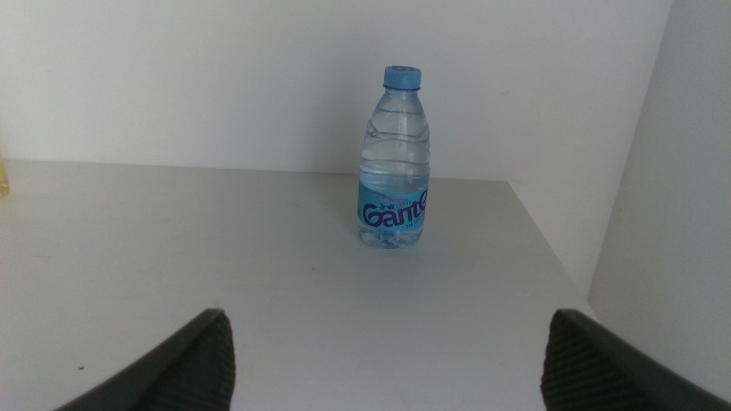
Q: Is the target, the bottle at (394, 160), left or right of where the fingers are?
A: Right.
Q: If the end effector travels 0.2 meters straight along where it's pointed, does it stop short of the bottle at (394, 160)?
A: Yes.
